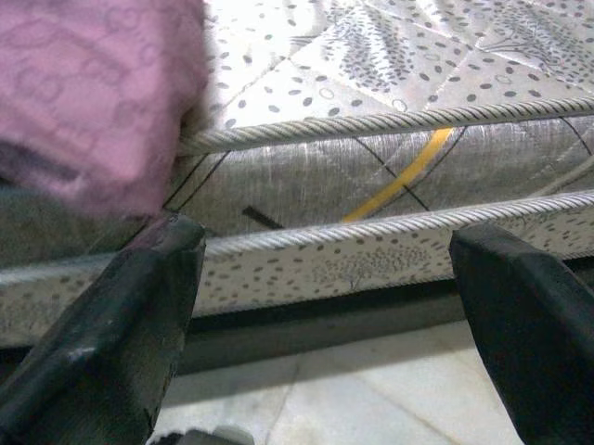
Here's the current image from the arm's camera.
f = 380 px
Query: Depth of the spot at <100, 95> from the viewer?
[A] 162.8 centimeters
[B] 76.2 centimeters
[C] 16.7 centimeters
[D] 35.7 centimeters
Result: [C] 16.7 centimeters
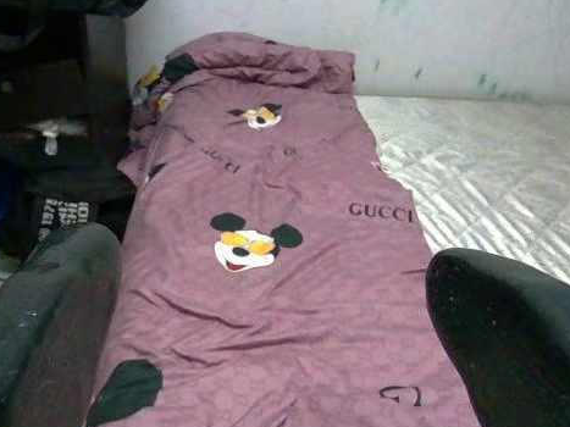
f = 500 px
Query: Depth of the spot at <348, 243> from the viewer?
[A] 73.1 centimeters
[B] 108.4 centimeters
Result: [A] 73.1 centimeters
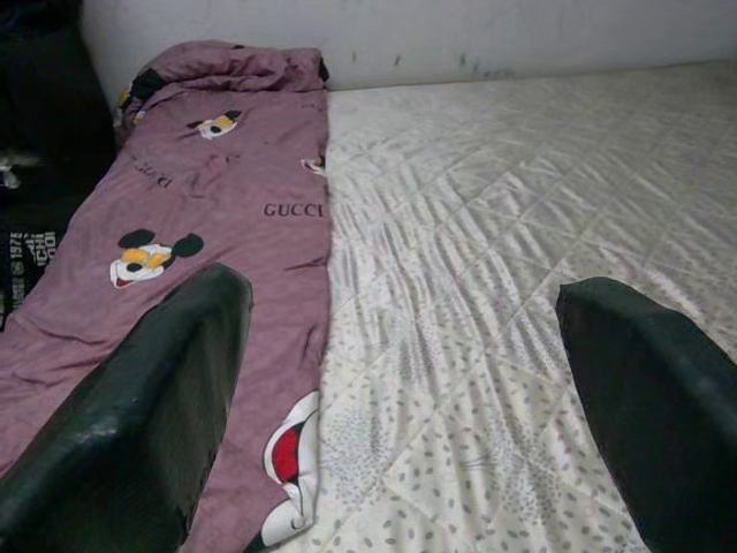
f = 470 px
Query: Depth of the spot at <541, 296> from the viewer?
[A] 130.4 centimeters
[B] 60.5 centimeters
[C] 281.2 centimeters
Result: [B] 60.5 centimeters
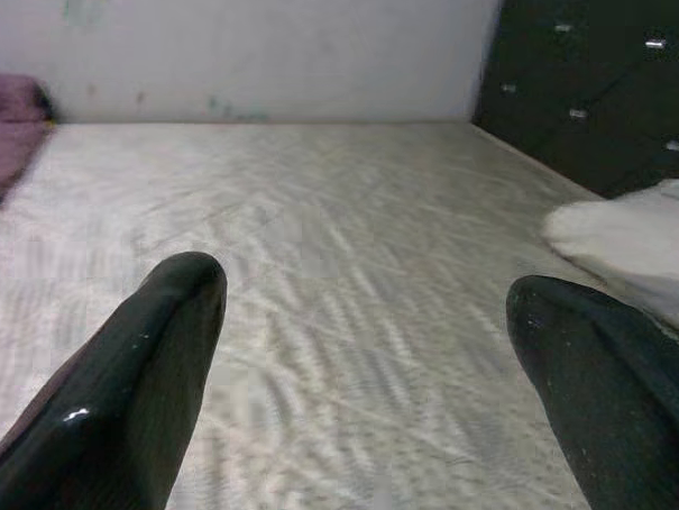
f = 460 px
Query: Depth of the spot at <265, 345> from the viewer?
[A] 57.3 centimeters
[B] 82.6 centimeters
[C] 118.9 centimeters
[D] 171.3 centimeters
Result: [A] 57.3 centimeters
